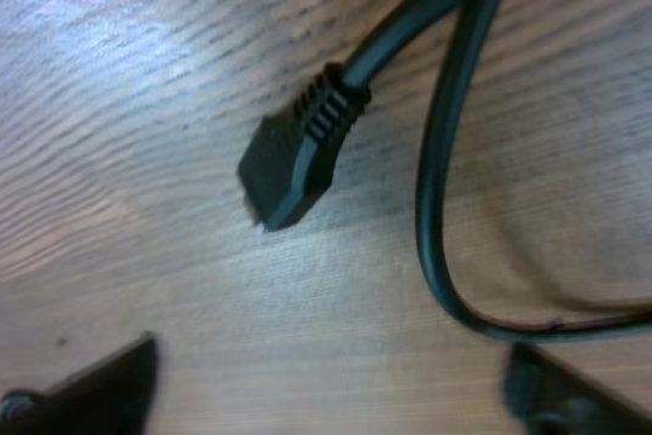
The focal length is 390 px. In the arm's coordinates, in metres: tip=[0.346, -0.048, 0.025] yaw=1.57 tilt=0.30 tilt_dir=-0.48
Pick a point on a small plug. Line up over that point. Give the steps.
Small plug: at (290, 156)
Where the gripper would land: (353, 253)
Gap right in the picture: about -0.013 m
Gap up in the picture: about 0.044 m
Picture right, in the arm's axes = (cos(yaw), sin(yaw)) = (cos(1.57), sin(1.57)) = (0.001, 1.000)
Picture up, in the arm's axes = (-sin(yaw), cos(yaw)) = (-1.000, 0.001)
Move = gap right * picture right + gap up * picture up = -0.013 * (0.001, 1.000) + 0.044 * (-1.000, 0.001) = (-0.044, -0.013) m
Goal = tip + move = (0.346, -0.048) + (-0.044, -0.013) = (0.302, -0.061) m
Length of the move = sqrt((-0.044)^2 + (-0.013)^2) = 0.046 m
Lined up before moving (within 0.02 m)? 0.046 >= 0.02, so no
